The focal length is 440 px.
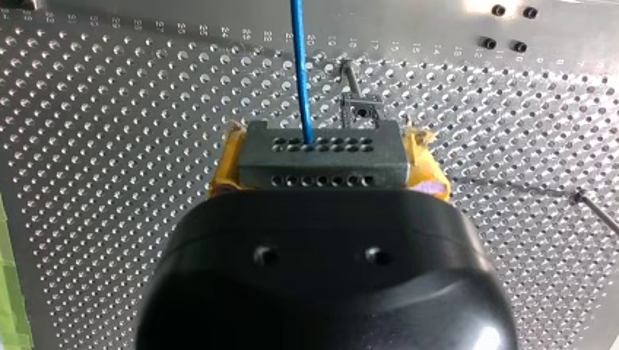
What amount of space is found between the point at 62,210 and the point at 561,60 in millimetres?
553

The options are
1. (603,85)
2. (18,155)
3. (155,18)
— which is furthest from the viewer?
(18,155)

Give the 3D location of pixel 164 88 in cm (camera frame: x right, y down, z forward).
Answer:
(-14.3, -9.1, 43.5)

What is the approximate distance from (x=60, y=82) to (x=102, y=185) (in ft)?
0.388

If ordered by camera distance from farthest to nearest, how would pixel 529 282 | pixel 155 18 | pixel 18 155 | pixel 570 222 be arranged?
1. pixel 529 282
2. pixel 570 222
3. pixel 18 155
4. pixel 155 18

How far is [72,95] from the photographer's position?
43.9 cm

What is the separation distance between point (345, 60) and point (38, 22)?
0.287 m

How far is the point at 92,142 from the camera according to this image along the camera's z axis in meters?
0.466

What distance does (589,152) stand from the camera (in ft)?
1.534

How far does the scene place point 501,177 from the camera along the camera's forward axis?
483 mm

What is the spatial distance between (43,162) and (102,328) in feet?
0.832

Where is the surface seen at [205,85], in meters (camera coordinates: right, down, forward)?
(-0.102, -0.093, 0.433)

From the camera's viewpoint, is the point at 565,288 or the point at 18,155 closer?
the point at 18,155

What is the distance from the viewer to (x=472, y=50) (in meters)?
0.416

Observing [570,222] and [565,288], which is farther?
[565,288]

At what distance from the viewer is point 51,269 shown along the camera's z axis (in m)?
0.547

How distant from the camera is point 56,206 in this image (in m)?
0.502

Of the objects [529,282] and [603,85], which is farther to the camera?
[529,282]

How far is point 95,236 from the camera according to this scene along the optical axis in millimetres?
523

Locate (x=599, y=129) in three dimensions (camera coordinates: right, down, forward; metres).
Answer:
(0.301, -0.052, 0.455)

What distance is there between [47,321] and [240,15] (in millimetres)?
487

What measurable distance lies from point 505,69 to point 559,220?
20.3 cm

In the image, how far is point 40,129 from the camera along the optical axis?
45.6cm
